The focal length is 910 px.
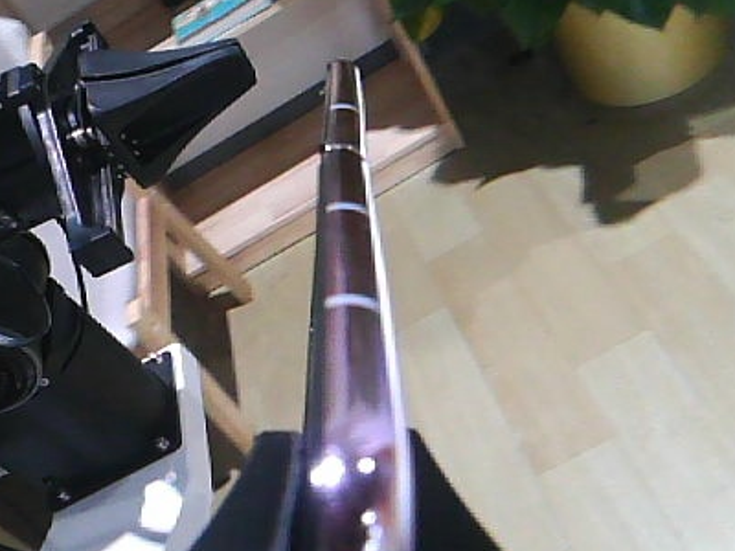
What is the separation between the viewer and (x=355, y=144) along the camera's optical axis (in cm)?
18.3

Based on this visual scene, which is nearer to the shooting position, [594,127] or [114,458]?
[114,458]

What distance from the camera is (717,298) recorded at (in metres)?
1.388

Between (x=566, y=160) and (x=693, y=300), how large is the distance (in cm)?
41.6

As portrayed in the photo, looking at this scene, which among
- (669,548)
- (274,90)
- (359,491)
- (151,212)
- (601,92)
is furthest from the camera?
(274,90)

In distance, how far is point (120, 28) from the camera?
1.731 meters

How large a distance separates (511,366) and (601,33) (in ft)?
1.981

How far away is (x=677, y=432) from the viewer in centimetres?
128.0

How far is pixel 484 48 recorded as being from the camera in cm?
204.2

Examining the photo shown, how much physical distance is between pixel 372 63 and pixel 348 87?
1.824 metres

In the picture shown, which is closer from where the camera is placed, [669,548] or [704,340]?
[669,548]

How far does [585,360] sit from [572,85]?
66.9 centimetres

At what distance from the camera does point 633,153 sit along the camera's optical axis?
165.0 centimetres

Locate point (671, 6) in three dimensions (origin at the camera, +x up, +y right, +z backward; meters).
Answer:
(0.394, 0.444, -1.349)

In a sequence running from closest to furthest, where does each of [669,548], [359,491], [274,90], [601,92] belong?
[359,491]
[669,548]
[601,92]
[274,90]

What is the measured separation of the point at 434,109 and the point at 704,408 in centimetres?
82.7

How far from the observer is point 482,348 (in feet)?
4.969

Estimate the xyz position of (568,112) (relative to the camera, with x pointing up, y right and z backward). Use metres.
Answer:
(0.318, 0.394, -1.790)

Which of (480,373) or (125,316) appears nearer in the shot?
(125,316)

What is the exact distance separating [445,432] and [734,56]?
895 mm

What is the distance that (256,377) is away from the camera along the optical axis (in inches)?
67.68

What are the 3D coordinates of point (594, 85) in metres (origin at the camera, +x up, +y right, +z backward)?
(0.354, 0.422, -1.704)

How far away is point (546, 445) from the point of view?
1.355 m
